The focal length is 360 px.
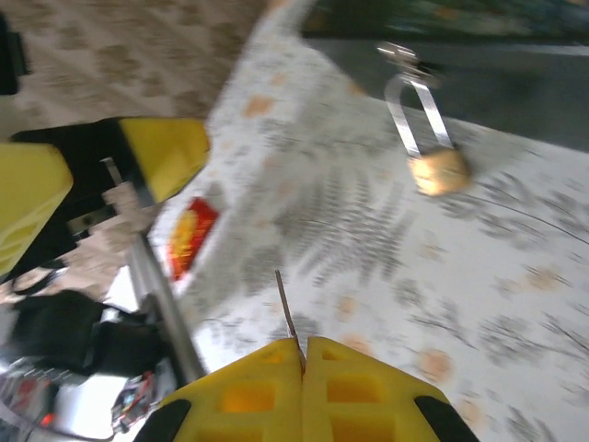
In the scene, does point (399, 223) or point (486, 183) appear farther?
point (399, 223)

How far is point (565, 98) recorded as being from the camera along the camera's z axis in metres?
0.140

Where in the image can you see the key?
(288,309)

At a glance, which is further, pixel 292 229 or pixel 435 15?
pixel 292 229

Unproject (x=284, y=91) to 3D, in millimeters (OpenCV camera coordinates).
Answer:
(-15, -160, 446)

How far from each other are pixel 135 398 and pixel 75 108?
469 mm

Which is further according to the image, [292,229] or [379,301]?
[292,229]

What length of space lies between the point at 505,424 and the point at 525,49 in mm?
157

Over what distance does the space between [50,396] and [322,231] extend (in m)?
0.771

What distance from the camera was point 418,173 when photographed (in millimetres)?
223

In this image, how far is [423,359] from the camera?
19.8 centimetres

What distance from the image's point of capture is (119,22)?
585 millimetres

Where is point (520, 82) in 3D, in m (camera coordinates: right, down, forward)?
(0.092, -0.057, 0.147)

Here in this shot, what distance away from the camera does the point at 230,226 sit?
425 mm

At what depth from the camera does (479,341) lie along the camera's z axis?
18.0cm

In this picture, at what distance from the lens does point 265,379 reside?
0.231ft

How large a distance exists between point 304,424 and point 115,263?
29.36 inches

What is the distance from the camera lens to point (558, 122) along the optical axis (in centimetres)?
16.2
